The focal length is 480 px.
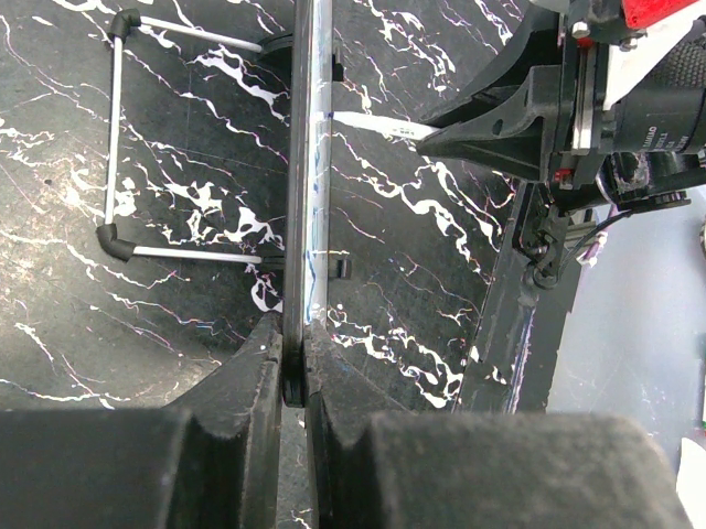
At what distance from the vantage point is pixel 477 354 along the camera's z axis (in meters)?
0.452

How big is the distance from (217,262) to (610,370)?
19.63 inches

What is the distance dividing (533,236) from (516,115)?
311mm

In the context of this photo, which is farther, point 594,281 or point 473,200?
point 594,281

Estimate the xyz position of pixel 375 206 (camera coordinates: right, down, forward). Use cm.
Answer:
(1.8, -4.8, 40.2)

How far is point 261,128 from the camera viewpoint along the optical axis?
34.6 cm

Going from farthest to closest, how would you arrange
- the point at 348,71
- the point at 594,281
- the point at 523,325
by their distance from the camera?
1. the point at 594,281
2. the point at 523,325
3. the point at 348,71

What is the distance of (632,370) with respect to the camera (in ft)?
2.046

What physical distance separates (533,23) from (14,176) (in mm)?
274

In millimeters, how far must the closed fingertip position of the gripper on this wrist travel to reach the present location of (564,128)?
156

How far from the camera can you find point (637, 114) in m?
0.223

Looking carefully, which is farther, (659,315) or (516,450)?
(659,315)

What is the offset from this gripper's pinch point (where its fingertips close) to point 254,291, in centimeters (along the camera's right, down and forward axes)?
(-4.9, -0.1, 17.6)

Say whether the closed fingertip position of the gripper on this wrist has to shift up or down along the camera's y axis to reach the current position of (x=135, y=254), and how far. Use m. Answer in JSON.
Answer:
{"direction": "up", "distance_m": 0.026}

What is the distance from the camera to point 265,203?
0.338m

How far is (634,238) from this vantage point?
676mm

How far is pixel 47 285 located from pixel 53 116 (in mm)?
100

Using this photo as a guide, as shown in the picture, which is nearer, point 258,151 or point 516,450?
point 516,450

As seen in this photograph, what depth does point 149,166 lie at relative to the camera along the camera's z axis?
290 millimetres

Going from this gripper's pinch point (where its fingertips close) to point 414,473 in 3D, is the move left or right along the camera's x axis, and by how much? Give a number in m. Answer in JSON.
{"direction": "right", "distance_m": 0.023}

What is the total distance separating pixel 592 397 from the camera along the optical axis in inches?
22.02

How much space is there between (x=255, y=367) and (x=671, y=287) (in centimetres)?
78.3

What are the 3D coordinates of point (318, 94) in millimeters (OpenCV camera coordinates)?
(-10, -49, 138)

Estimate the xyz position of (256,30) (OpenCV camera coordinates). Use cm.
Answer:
(-7.3, -17.8, 35.5)

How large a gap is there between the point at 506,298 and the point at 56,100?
0.418 meters

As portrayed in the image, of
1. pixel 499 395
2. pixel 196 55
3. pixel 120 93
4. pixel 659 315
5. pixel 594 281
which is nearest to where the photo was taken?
pixel 120 93

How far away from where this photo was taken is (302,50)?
0.136m
